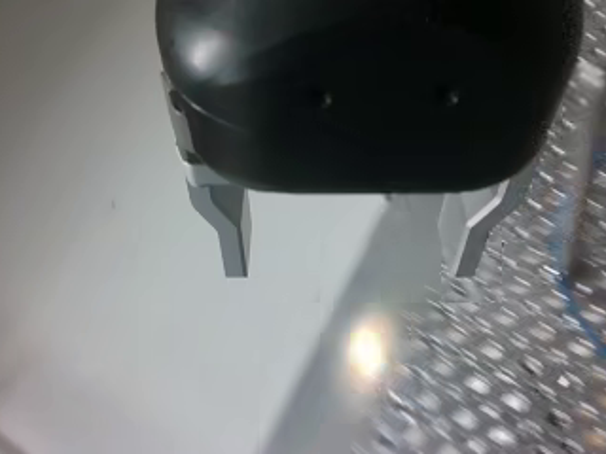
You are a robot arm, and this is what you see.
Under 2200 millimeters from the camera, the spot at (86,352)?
yes
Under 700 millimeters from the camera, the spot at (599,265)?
yes
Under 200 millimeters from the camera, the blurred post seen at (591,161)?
no
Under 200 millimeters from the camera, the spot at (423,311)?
no
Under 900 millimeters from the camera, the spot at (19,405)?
no
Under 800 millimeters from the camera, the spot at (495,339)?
yes
